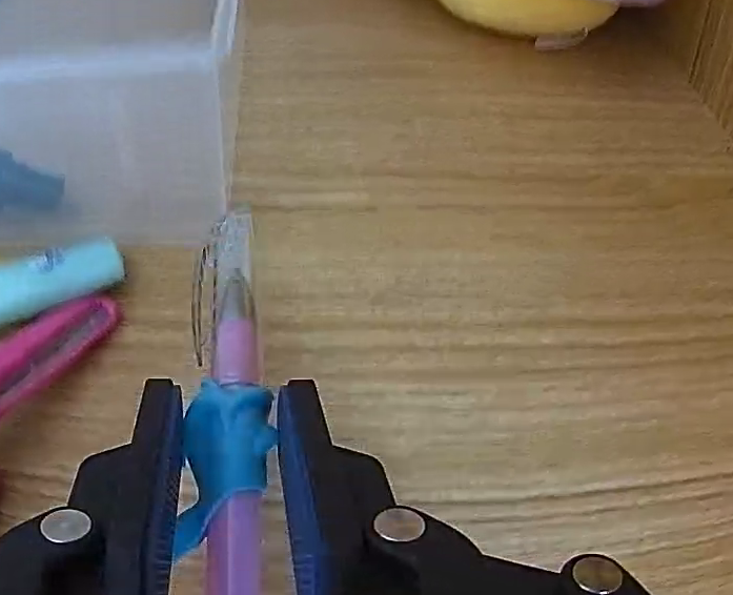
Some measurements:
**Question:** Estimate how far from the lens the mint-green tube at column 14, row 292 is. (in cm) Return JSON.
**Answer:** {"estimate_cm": 17.3}

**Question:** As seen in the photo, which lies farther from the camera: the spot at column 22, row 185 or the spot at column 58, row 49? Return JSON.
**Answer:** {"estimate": "spot at column 58, row 49"}

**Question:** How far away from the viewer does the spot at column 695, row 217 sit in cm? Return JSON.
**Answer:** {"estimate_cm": 23.2}

